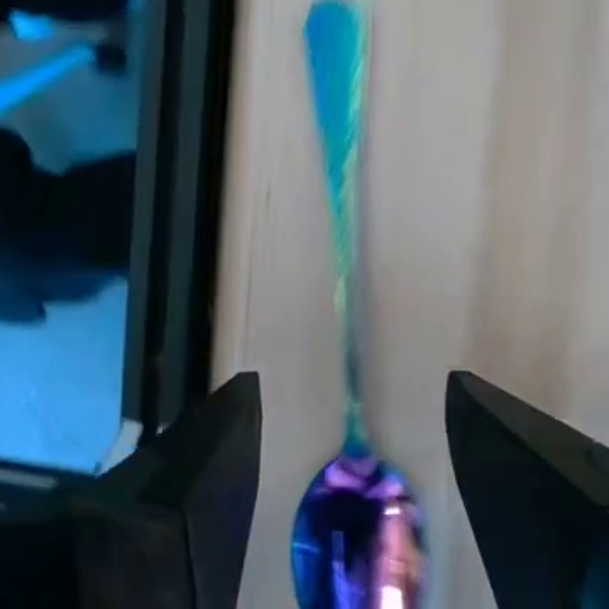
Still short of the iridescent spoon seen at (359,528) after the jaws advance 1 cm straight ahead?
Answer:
Yep.
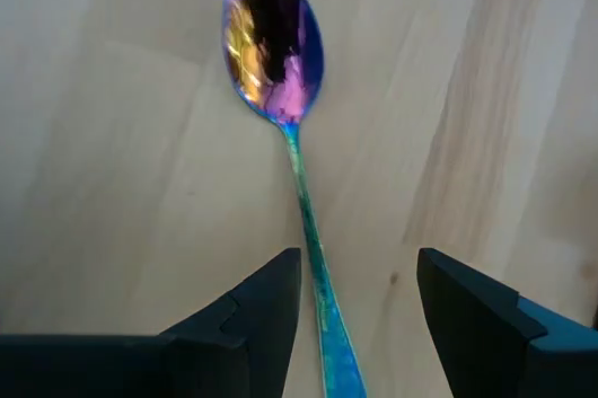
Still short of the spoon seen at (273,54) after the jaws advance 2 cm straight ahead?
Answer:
Yep.
